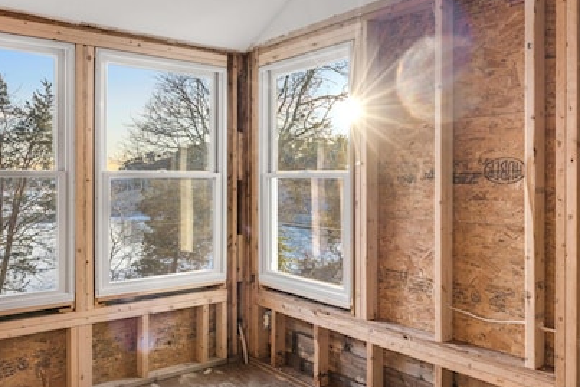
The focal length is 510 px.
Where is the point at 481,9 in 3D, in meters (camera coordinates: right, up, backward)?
(1.00, 0.97, -2.64)

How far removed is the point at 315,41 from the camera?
3458mm

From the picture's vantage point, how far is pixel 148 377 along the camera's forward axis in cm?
363

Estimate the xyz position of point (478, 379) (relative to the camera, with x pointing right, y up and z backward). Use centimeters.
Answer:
(98, -96, -266)

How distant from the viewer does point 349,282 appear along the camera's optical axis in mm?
3275

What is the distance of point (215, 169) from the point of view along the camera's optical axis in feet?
13.2

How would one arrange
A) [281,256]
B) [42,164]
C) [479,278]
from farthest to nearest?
[281,256], [42,164], [479,278]

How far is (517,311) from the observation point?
100 inches

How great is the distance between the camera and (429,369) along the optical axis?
9.70 ft

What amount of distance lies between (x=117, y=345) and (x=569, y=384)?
279cm

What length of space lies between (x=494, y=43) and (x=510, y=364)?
159 cm

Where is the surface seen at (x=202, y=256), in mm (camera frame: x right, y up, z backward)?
(-694, -498, -3988)

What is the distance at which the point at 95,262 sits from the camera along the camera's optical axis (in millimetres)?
3413

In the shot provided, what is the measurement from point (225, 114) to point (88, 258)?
149 centimetres

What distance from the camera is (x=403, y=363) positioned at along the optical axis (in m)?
3.09

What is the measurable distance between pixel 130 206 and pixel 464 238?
2243mm

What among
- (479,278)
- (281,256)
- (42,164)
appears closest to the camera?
(479,278)

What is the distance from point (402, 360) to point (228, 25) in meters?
2.58

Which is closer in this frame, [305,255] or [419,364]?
[419,364]

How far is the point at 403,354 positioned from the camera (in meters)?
3.04

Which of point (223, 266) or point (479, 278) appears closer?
point (479, 278)

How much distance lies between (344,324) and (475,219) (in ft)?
3.62
